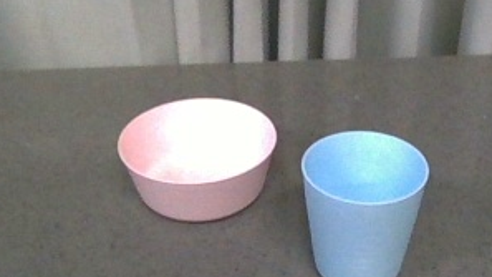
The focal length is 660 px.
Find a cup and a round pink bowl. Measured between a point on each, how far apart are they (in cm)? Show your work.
Cup: at (365, 176), depth ≈ 44.7 cm
Round pink bowl: at (196, 155), depth ≈ 56.1 cm
Gap across the image ≈ 12.8 cm
Depth gap = 56.1 - 44.7 = 11.4 cm
Total distance = √(gap across the image² + depth gap²) = √(12.8² + 11.4²) = 17.1 cm
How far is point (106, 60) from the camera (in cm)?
73.7
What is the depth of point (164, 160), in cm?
55.0
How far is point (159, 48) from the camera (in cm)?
72.9
